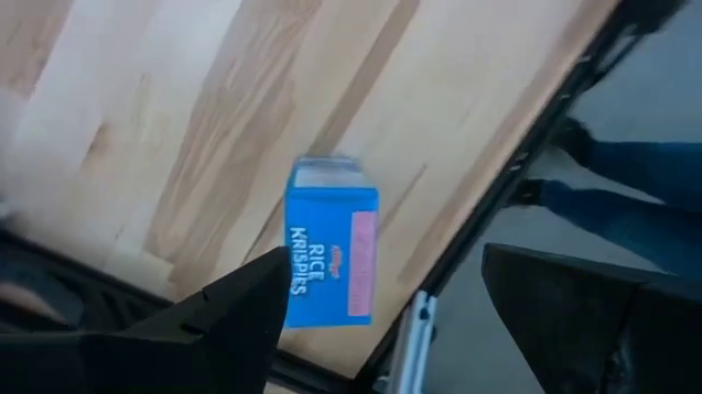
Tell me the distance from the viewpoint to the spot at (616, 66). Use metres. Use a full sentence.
Measured from the camera, the spot at (616, 66) is 0.286 m away.
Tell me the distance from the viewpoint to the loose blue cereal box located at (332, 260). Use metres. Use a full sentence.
Measured from the camera, the loose blue cereal box located at (332, 260) is 0.162 m away.
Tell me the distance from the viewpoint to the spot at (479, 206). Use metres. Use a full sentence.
Measured from the camera, the spot at (479, 206) is 0.305 m away.
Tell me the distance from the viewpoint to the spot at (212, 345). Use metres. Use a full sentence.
Measured from the camera, the spot at (212, 345) is 0.061 m away.
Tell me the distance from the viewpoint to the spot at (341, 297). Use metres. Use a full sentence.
Measured from the camera, the spot at (341, 297) is 0.168 m away.
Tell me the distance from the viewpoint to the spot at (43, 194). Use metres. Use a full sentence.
Measured from the camera, the spot at (43, 194) is 0.256 m away.
